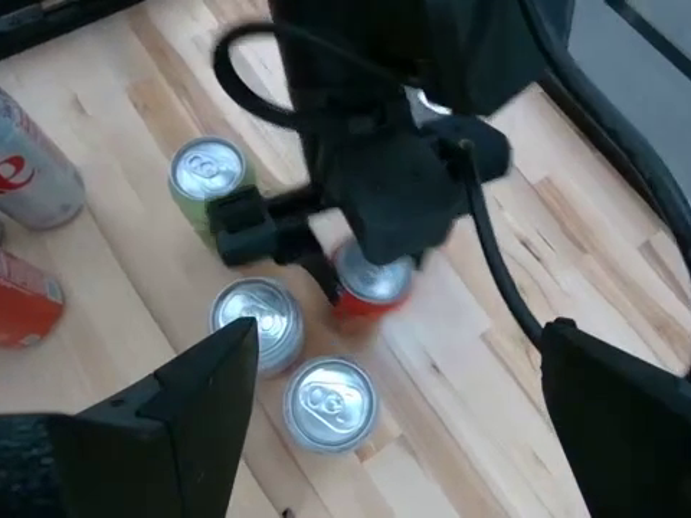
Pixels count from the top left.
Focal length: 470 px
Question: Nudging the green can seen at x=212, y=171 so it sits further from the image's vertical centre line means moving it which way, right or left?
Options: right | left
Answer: left

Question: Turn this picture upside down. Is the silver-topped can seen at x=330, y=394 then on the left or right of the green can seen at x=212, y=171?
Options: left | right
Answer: left

